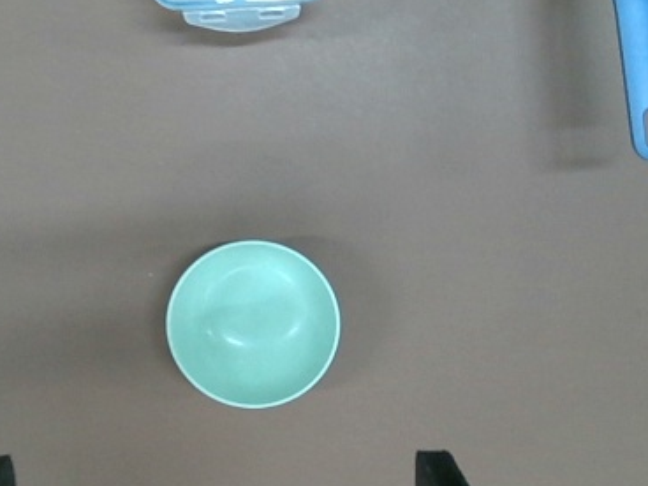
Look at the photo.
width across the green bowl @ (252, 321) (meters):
0.138
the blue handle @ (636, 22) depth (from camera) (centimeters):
45.1
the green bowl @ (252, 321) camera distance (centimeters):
57.5
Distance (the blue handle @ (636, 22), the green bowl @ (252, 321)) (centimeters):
36.0
